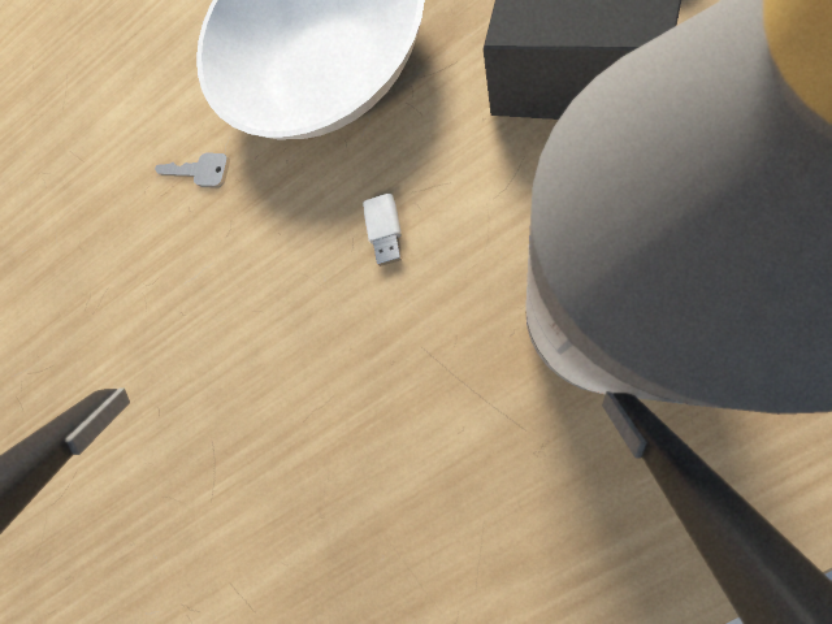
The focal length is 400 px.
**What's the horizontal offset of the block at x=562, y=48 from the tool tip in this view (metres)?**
0.065 m right or so.

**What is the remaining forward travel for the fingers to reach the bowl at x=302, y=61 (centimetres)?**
It's 19.4 cm.

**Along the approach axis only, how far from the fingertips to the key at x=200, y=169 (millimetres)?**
It's 174 mm.

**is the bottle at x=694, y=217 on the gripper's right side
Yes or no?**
yes

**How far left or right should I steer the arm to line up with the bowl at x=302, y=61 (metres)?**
It comes to 0.053 m left.

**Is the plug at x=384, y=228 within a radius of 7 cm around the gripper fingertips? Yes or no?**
no

